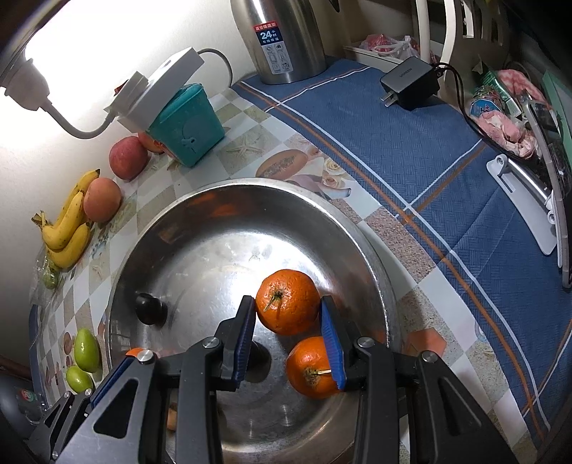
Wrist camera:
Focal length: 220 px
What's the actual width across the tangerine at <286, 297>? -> ~33 mm
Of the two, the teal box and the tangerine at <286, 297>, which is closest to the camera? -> the tangerine
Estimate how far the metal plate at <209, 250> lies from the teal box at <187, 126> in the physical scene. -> ~148 mm
